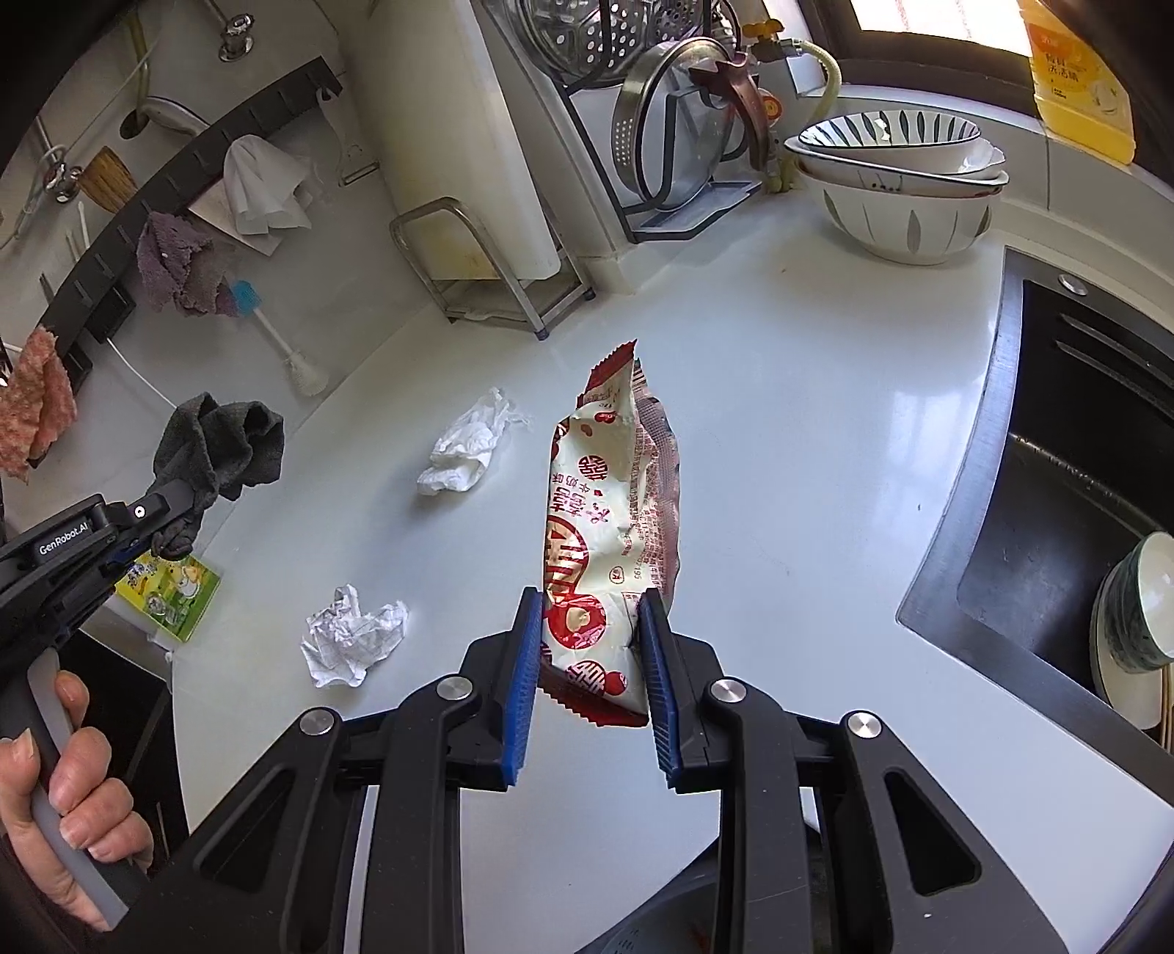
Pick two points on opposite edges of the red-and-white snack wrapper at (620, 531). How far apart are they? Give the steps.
Real span ~ 4.1 cm
Edge pixels: (545, 527), (678, 535)
Span in the image = sqrt((678 - 545)**2 + (535 - 527)**2) = 133 px
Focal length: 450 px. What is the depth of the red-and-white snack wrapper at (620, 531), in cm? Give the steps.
Distance = focal length * real span / span in the image = 450 * 4.1 / 133 = 13.9 cm
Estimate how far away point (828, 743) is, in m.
0.066
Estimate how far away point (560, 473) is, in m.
0.138
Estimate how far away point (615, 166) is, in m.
0.313
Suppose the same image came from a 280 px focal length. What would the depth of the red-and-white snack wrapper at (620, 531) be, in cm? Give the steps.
Distance = focal length * real span / span in the image = 280 * 4.1 / 133 = 8.6 cm
